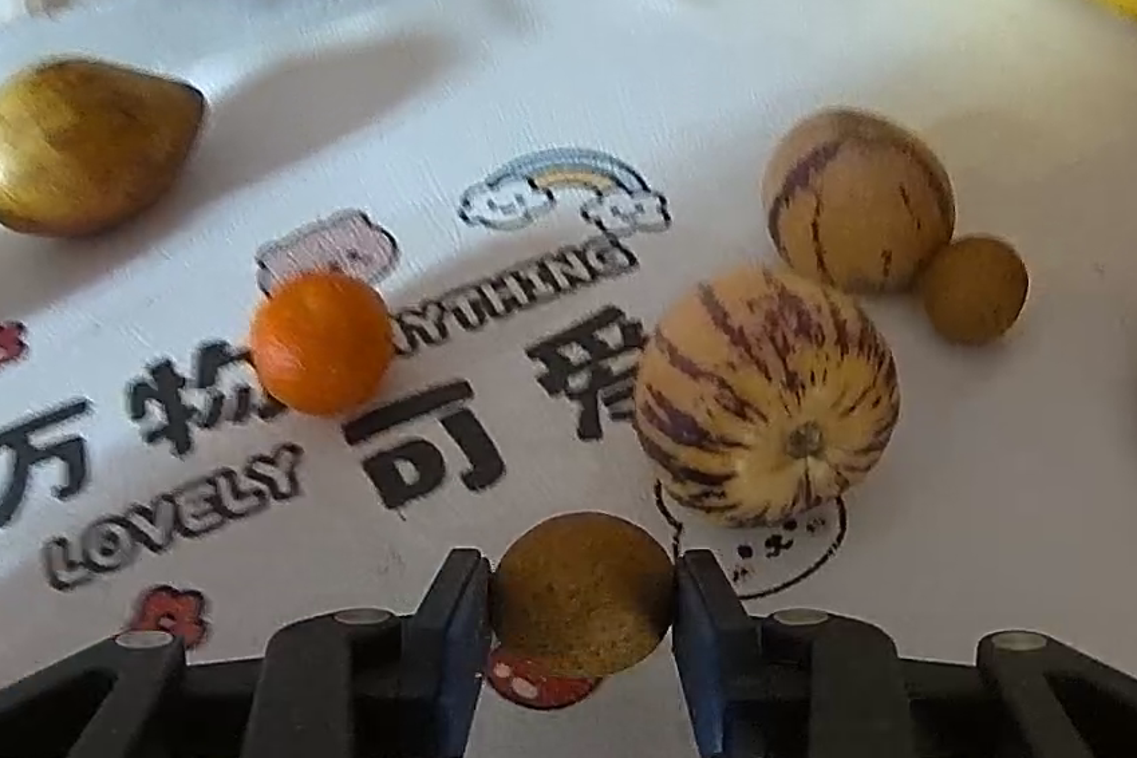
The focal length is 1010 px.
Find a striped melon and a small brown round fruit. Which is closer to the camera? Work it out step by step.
Striped melon: pixel (765, 395), depth: about 18.2 cm
Small brown round fruit: pixel (577, 612), depth: about 13.2 cm
Compare the depths: 13.2 < 18.2
Answer: small brown round fruit
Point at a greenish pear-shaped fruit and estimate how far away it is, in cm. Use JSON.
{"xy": [82, 143], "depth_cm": 25.0}
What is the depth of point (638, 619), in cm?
13.3
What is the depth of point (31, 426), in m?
0.232
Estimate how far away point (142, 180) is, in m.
0.272
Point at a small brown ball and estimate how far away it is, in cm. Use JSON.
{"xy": [972, 288], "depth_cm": 23.6}
